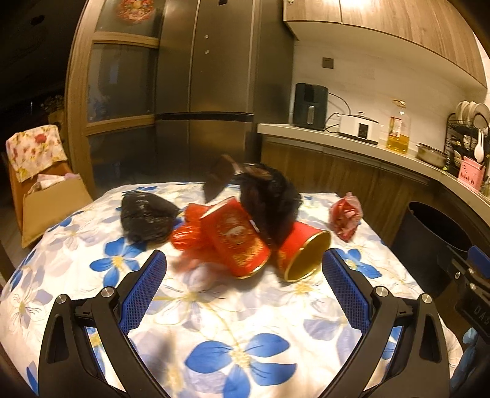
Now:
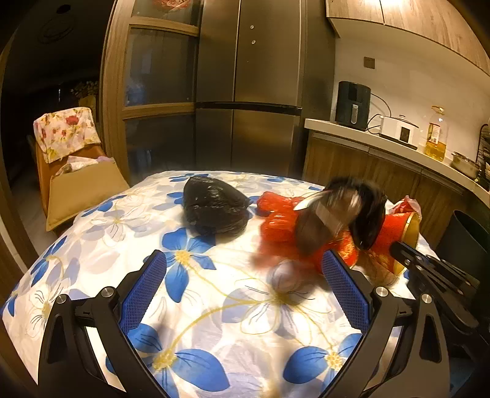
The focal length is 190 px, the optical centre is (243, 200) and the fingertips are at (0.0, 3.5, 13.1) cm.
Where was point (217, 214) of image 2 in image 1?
[142, 224]
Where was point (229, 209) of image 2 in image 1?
[152, 219]
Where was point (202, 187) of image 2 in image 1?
[133, 201]
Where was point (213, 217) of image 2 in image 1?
[139, 226]
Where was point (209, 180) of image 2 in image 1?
[142, 194]
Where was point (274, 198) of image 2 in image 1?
[195, 207]
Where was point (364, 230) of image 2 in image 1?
[276, 231]
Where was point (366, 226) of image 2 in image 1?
[277, 226]
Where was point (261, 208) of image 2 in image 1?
[186, 216]
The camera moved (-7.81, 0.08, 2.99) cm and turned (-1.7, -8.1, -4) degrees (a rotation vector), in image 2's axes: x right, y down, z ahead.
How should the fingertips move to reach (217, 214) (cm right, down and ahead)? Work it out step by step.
In image 1: (142, 224)
Lens distortion: too large to triangulate
Estimated depth: about 22.8 cm
Right of the camera = (x - centre x) * depth / focal length = (217 - 243) * 22.8 / 190 = -3.1 cm
Down from the camera = (y - centre y) * depth / focal length = (214 - 200) * 22.8 / 190 = 1.7 cm
From the fingertips = (right, down, depth) - fingertips = (-3.1, 1.7, 22.8) - (0.0, 3.5, 13.1) = (-3.1, -1.8, 9.7) cm
Would the fingertips close on that exact spot? no
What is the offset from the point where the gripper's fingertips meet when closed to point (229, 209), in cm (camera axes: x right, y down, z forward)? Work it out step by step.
In image 1: (152, 219)
Lens distortion: too large to triangulate
Estimated depth: about 23.7 cm
Right of the camera = (x - centre x) * depth / focal length = (229 - 243) * 23.7 / 190 = -1.7 cm
Down from the camera = (y - centre y) * depth / focal length = (209 - 200) * 23.7 / 190 = 1.1 cm
From the fingertips = (right, down, depth) - fingertips = (-1.7, 1.1, 23.7) - (0.0, 3.5, 13.1) = (-1.7, -2.4, 10.6) cm
Would the fingertips close on that exact spot? no
